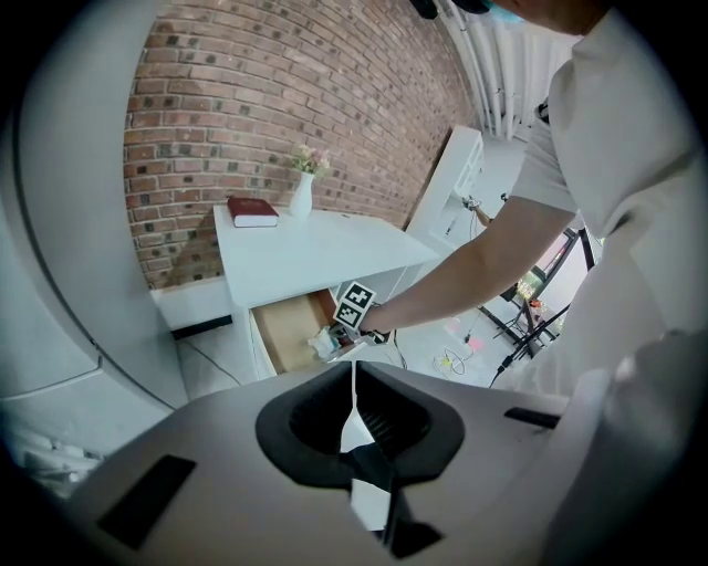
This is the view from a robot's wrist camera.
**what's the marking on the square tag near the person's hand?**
It has black-and-white blocky patterns, like fiducial markers.

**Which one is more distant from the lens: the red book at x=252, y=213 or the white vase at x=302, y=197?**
the white vase

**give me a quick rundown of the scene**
A person in a white top is reaching toward an open drawer in a white table or desk. A book and a vase of flowers sit on top, with a wall behind. Part of the gripper fills the bottom of the view, and there's some equipment and cables off to the right.

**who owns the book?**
Can't tell from the photo.

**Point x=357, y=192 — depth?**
about 1.112 meters

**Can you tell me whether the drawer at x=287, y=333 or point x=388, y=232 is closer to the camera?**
the drawer at x=287, y=333

